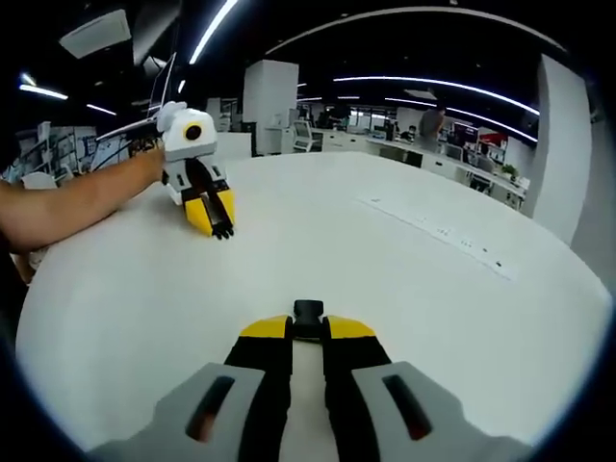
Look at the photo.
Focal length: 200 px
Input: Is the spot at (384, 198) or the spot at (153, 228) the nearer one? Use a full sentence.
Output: Comparing the spot at (384, 198) with the spot at (153, 228), the nearer to the camera is the spot at (153, 228).
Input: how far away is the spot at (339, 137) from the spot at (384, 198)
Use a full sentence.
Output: Going straight from the spot at (384, 198) to the spot at (339, 137) covers 99.4 inches.
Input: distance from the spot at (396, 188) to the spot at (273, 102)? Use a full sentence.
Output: Going straight from the spot at (396, 188) to the spot at (273, 102) covers 181.1 inches.
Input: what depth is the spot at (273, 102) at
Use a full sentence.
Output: Seen from the camera, the spot at (273, 102) lies at a depth of 154.4 inches.
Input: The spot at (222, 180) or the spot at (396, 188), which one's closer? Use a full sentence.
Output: Between the spot at (396, 188) and the spot at (222, 180), the lens is nearest to the spot at (222, 180).
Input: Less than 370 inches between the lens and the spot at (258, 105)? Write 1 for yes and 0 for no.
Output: 1
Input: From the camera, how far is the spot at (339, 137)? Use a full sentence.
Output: Measured from the camera, the spot at (339, 137) is 100.1 inches away.
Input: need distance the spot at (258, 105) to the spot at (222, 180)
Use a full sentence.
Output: The Euclidean distance from the spot at (258, 105) to the spot at (222, 180) measures 182.1 inches.
